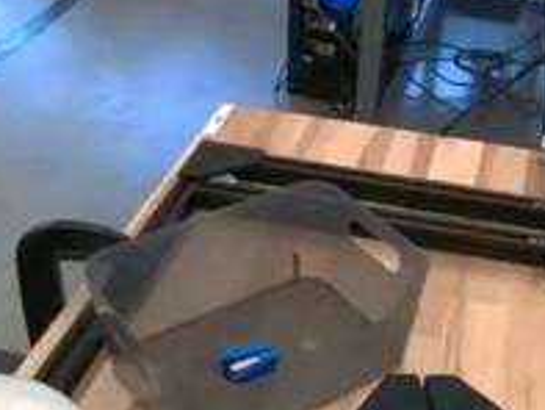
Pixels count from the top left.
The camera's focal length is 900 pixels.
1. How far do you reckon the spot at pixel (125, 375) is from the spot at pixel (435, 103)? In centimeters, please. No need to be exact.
Around 212 cm, point to point.
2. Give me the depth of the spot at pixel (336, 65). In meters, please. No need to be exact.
2.62 m from the camera.
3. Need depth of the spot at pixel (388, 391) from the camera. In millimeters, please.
Roughly 98 mm.
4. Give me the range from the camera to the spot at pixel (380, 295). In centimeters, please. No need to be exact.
63 cm from the camera.
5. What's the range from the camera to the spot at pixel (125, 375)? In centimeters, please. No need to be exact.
I'd say 58 cm.
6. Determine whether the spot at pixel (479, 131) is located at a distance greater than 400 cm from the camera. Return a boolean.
False
